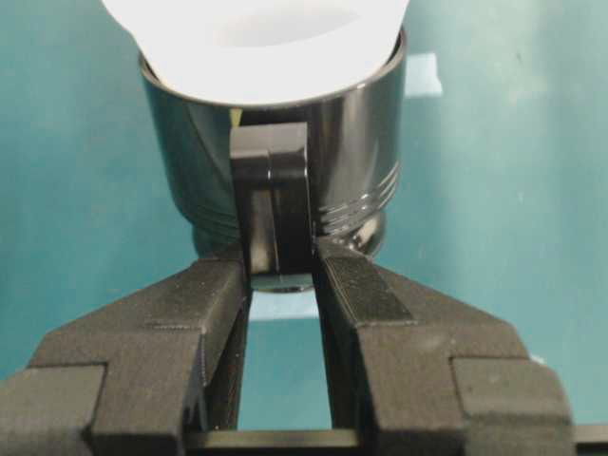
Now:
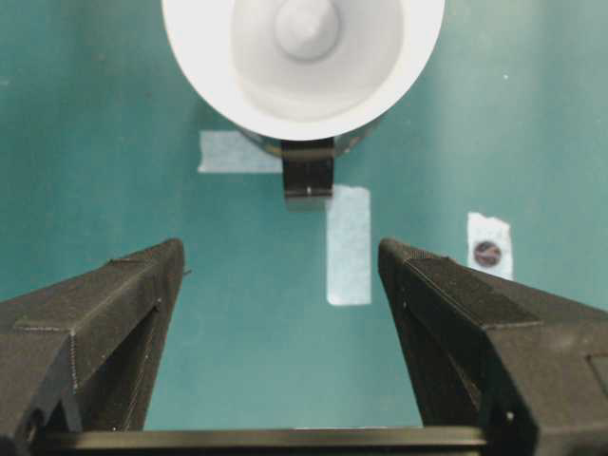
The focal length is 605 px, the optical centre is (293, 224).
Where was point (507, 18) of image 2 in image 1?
[517, 132]
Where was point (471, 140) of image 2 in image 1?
[491, 268]
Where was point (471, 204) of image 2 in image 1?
hidden
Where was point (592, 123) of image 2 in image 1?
out of view
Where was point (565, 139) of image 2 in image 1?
[596, 260]
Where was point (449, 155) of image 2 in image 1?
[469, 286]
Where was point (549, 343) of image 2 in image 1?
on the gripper
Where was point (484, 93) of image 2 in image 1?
[500, 215]
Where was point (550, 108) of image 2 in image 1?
[575, 227]
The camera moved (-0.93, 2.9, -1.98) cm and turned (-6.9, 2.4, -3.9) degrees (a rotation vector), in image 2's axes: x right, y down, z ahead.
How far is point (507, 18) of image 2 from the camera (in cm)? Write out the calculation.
In image 1: (517, 132)
Lens distortion: small
With the camera's turn undone = (517, 132) rotated by (6.9, -2.4, 3.9) degrees = (502, 73)
Parallax in y = 73 - 18 = 55 px
Pixels from centre = 73 - 224 = -151 px
Depth = (focal length * move down - pixels from centre * move ahead) / parallax = (605 * 2.9 - (-151) * (-1.98)) / 55 = (1754.5 - 298.98) / 55 = 1455.52 / 55 = 26.5 cm
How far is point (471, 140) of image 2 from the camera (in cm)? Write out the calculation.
In image 1: (491, 268)
Lens distortion: small
With the camera's turn undone = (491, 268) rotated by (6.9, -2.4, 3.9) degrees = (462, 207)
Parallax in y = 207 - 140 = 67 px
Pixels from centre = 207 - 224 = -17 px
Depth = (focal length * move down - pixels from centre * move ahead) / parallax = (605 * 2.9 - (-17) * (-1.98)) / 67 = (1754.5 - 33.66) / 67 = 1720.84 / 67 = 25.7 cm
